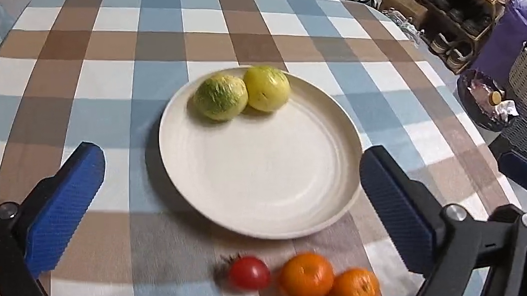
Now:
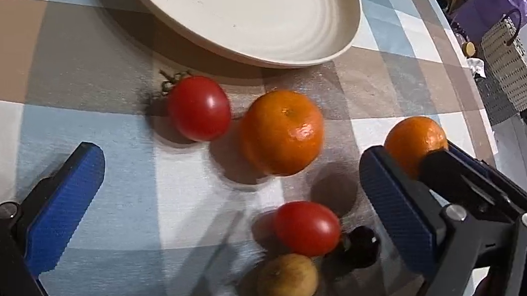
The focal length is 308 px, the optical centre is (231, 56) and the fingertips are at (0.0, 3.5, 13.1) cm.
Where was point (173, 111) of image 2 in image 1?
[231, 278]
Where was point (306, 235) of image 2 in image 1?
out of view
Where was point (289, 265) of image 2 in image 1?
out of view
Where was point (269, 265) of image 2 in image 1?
out of view
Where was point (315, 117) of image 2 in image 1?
[324, 268]
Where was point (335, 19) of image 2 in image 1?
[346, 167]
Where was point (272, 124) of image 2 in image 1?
[295, 279]
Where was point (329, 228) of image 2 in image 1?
out of view
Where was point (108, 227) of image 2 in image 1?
out of view
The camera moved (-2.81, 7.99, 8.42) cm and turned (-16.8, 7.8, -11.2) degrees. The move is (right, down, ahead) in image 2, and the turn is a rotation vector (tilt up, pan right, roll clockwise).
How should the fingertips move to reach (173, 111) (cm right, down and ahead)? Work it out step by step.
Same point in image 1: (231, 278)
Lens distortion: too large to triangulate
Estimated depth: about 15.0 cm
Right of the camera = (x - centre x) * depth / focal length = (173 - 231) * 15.0 / 308 = -2.8 cm
Down from the camera = (y - centre y) * depth / focal length = (111 - 56) * 15.0 / 308 = 2.7 cm
From the fingertips = (right, down, depth) - fingertips = (-2.8, 2.7, 15.0) - (0.0, 3.5, 13.1) = (-2.8, -0.8, 1.9) cm
Would closing now pinch that exact spot? no
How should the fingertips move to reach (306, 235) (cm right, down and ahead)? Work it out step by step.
Same point in image 1: out of view, so can't triangulate
Estimated depth: about 13.1 cm
Right of the camera: about 3.7 cm
Down from the camera: about 8.9 cm
From the fingertips = (right, down, depth) - fingertips = (3.7, 8.9, 13.1) - (0.0, 3.5, 13.1) = (3.7, 5.4, 0.0) cm
Would closing now pinch that exact spot? no
